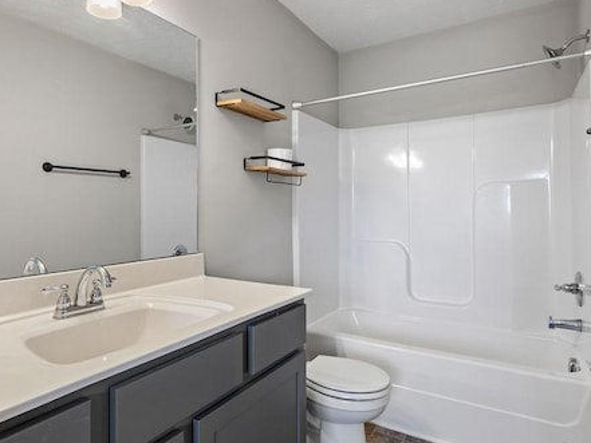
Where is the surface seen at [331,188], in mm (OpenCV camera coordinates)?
(268, -260, 3103)

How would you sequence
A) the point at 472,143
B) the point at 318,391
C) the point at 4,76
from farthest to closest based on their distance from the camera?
1. the point at 472,143
2. the point at 318,391
3. the point at 4,76

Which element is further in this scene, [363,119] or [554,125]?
[363,119]

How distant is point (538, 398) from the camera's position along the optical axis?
79.2 inches

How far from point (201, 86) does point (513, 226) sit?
85.5 inches

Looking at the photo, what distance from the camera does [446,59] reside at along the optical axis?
9.66 feet

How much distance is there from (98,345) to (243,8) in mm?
1833

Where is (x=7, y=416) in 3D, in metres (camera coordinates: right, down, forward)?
(-0.47, 0.32, 0.61)

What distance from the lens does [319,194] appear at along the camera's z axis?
2.91 m

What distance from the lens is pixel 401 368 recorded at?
2.30 meters

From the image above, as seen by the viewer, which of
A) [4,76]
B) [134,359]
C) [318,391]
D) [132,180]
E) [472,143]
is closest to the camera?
[134,359]

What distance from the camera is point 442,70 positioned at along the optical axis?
2.96 metres

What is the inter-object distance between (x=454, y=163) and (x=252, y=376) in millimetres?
2251

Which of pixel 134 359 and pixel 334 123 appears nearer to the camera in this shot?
pixel 134 359

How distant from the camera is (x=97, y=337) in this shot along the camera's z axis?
1188 millimetres

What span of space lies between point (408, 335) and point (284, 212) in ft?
4.32

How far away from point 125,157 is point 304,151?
140cm

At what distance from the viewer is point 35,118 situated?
122 centimetres

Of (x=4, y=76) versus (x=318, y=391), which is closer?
(x=4, y=76)

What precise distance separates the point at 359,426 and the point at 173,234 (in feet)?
4.11

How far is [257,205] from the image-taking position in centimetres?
225

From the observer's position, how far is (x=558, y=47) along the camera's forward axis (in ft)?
8.71

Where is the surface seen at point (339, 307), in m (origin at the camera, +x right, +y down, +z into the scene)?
(0.34, 0.67, 3.20)
